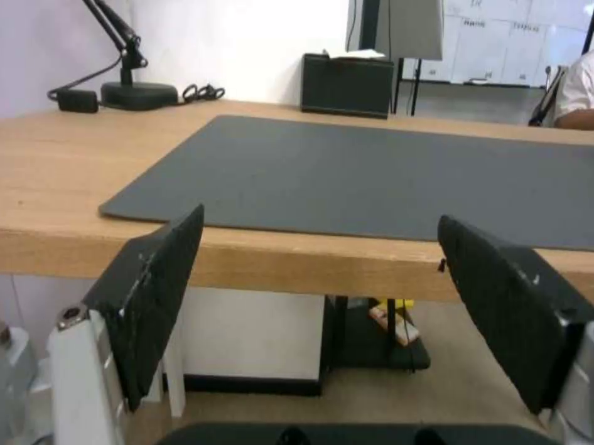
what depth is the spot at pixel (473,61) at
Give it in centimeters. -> 260.5 centimeters
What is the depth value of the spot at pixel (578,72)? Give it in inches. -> 67.1 inches
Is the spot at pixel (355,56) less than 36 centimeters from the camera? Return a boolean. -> false
